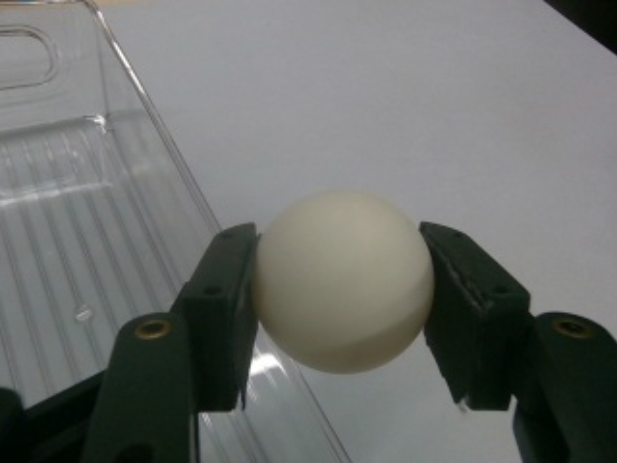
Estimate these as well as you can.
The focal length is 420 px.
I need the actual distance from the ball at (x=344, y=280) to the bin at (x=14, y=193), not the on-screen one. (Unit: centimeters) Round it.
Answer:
21 centimeters
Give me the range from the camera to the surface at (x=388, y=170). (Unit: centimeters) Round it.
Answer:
29 centimeters
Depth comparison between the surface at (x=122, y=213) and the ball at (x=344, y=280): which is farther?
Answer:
the surface at (x=122, y=213)
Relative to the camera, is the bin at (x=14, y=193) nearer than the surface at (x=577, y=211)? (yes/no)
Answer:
yes
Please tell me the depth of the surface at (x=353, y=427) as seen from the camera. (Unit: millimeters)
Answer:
192 millimeters
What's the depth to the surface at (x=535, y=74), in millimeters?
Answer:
425 millimeters
